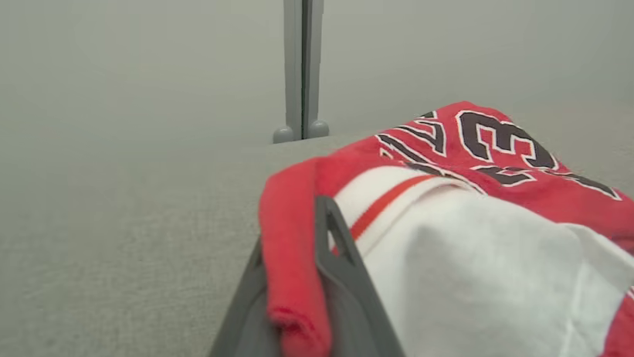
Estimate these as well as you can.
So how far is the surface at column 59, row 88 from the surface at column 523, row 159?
~62.0 cm.
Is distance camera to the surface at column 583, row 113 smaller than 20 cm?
No.
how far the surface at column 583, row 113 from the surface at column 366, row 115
~36.9 cm.
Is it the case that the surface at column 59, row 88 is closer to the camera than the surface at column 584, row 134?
No.
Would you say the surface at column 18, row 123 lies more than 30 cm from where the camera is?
Yes.
